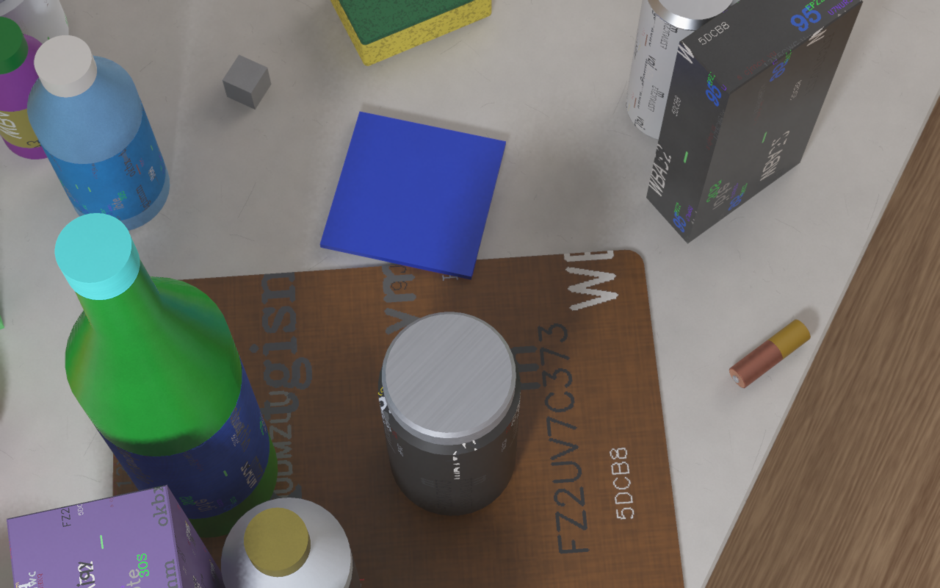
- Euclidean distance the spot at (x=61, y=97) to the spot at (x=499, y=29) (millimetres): 296
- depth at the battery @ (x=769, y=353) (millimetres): 926
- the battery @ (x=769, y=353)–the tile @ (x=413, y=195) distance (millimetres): 230
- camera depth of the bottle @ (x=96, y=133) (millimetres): 875
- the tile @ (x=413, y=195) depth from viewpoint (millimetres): 973
